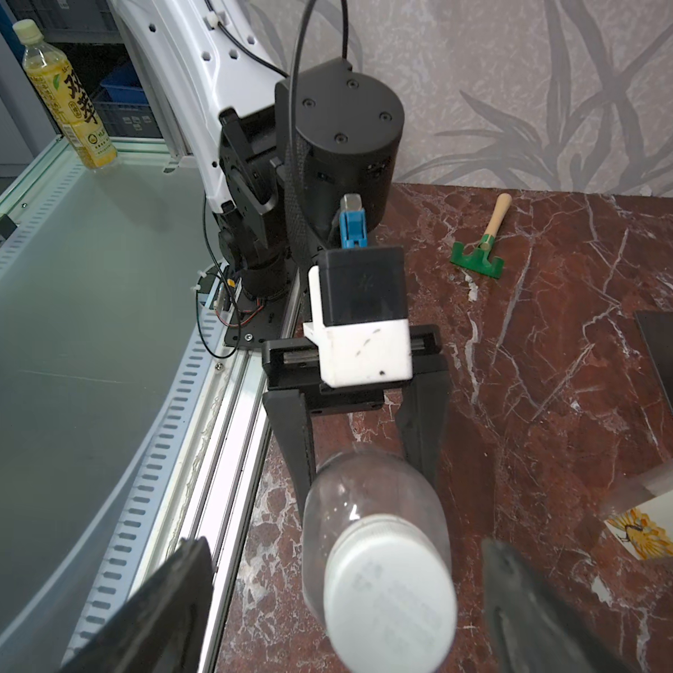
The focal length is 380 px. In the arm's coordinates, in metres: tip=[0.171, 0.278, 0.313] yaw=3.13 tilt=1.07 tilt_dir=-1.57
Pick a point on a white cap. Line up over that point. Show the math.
White cap: at (390, 594)
Going straight down, the gripper lands at: (347, 565)
Error right in the picture ~ 0.013 m
Error up in the picture ~ -0.007 m
Picture right, in the arm's axes = (cos(yaw), sin(yaw)) = (cos(3.13), sin(3.13)) = (-1.000, 0.012)
Picture up, in the arm's axes = (-sin(yaw), cos(yaw)) = (-0.012, -1.000)
Move = error right * picture right + error up * picture up = 0.013 * (-1.000, 0.012) + (-0.007) * (-0.012, -1.000) = (-0.013, 0.007) m
New position = tip + move = (0.171, 0.278) + (-0.013, 0.007) = (0.158, 0.285) m
Length of the move = sqrt((-0.013)**2 + 0.007**2) = 0.015 m
Lined up already (within 0.02 m)? 0.015 < 0.02, so yes
